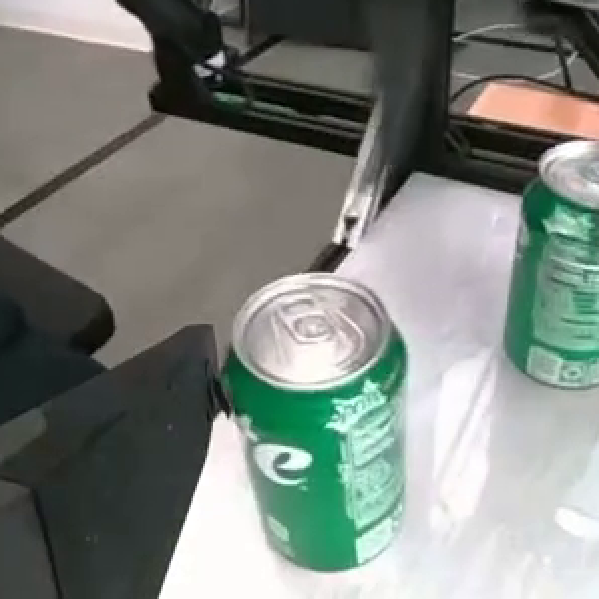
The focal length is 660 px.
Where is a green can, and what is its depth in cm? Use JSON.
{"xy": [314, 368], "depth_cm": 21.7}
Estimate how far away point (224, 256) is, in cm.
187.3
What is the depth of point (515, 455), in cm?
32.6
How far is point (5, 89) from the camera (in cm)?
284.0
